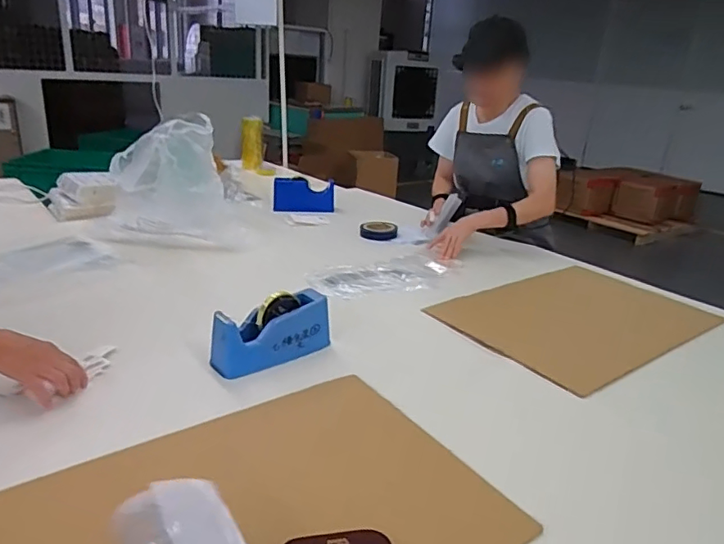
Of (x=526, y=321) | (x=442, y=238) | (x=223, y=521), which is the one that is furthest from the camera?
(x=442, y=238)

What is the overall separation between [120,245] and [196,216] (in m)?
0.196

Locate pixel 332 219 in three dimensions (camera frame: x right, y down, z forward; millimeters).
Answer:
(-87, -158, 1634)

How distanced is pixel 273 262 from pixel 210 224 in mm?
236

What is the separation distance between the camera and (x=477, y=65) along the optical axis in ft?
4.645

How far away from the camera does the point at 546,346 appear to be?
0.993 metres

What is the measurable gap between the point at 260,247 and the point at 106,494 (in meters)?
0.823

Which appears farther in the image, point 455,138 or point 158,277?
point 455,138

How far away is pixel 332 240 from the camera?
1.462m

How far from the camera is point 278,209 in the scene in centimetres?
170.9

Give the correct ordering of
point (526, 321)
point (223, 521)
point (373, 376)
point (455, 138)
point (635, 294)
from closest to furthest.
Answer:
point (223, 521), point (373, 376), point (526, 321), point (635, 294), point (455, 138)

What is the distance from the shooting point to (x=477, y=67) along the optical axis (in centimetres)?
142.1

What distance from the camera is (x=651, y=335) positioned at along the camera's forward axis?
102.4 centimetres

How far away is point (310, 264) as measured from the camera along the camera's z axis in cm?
129.7

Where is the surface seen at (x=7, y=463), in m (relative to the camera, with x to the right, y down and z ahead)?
(-0.428, 0.231, 0.662)

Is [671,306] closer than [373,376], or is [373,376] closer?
[373,376]

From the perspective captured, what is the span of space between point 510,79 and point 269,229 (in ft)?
2.433

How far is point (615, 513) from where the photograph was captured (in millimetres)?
638

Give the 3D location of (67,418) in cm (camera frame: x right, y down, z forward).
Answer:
(-39.9, 19.8, 74.3)

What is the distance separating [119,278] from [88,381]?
0.397 metres

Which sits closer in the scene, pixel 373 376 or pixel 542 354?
pixel 373 376

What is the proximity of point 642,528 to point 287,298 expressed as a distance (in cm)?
58.7

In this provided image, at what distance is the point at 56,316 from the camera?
38.74 inches
